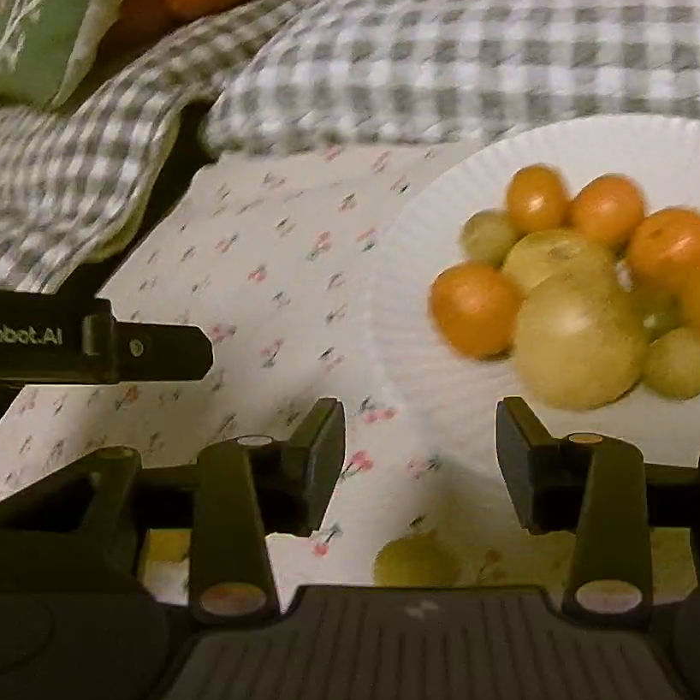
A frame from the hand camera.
- Hey, how wide's the big yellow fruit at (x=578, y=343)?
- about 1.9 inches
- Estimate how far the big yellow fruit at (x=578, y=343) lies from the stray small yellow-green fruit at (x=412, y=560) in the physical scene.
- about 3.7 inches
